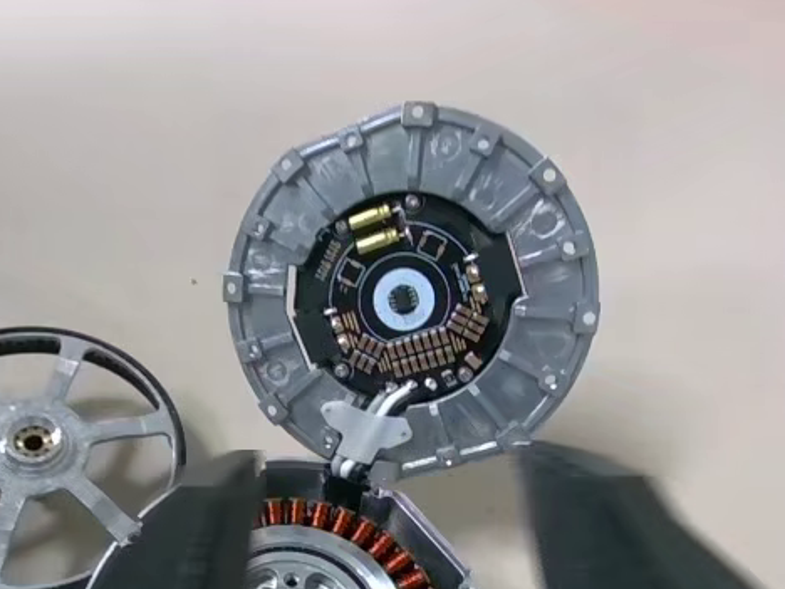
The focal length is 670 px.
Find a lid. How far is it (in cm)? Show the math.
Position in the image: (411, 296)
Edge pixels: (240, 360), (586, 227)
Size in the image = √((586 - 240)² + (360 - 227)²) = 371 px
Actual size ≈ 9.1 cm
Distance = focal length × actual size / size in the image = 670 × 9.1 / 371 = 16.4 cm
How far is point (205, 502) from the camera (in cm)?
8.3
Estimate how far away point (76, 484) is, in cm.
17.9
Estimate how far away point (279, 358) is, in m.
0.179
